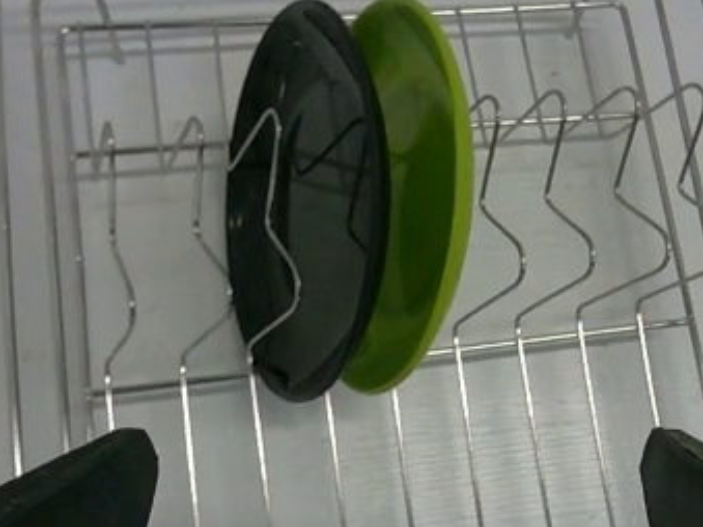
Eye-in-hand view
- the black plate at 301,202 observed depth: 29.5 cm
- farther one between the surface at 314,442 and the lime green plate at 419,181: the surface at 314,442
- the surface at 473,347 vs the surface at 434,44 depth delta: 10.9 cm
